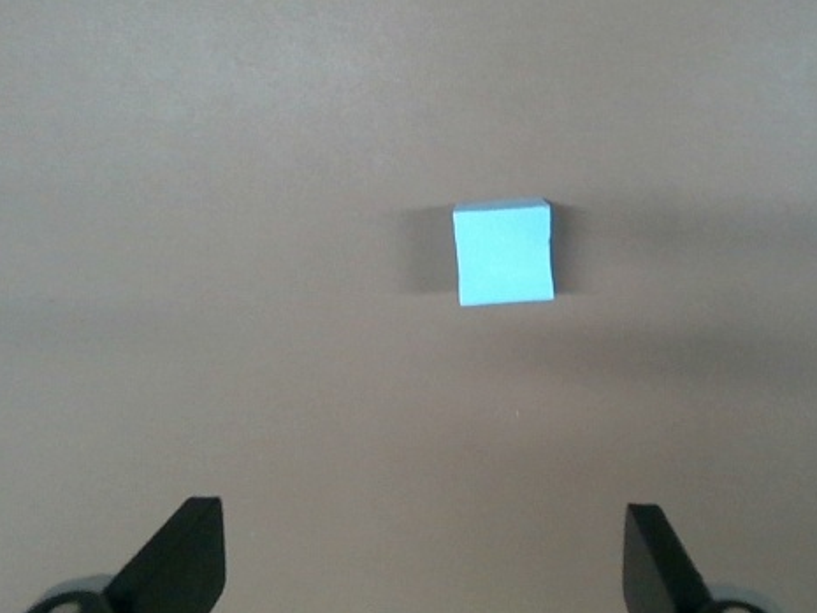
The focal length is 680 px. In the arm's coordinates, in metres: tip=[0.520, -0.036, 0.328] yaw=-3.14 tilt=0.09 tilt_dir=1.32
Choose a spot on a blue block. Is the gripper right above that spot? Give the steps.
Blue block: at (503, 237)
Spot straight below the gripper: (461, 304)
Error right in the image ≈ 0.027 m
Error up in the image ≈ 0.043 m
Image right, in the arm's axes = (cos(yaw), sin(yaw)) = (cos(-3.14), sin(-3.14)) = (-1.000, -0.002)
Image up, in the arm's axes = (-sin(yaw), cos(yaw)) = (0.002, -1.000)
Move = error right · image right + error up · image up = 0.027 · (-1.000, -0.002) + 0.043 · (0.002, -1.000) = (-0.027, -0.043) m
Goal = tip + move = (0.520, -0.036) + (-0.027, -0.043) = (0.493, -0.079) m
Distance to move = √((-0.027)² + (-0.043)²) = 0.051 m
Lined up (within 0.02 m)? 0.051 ≥ 0.02, so no
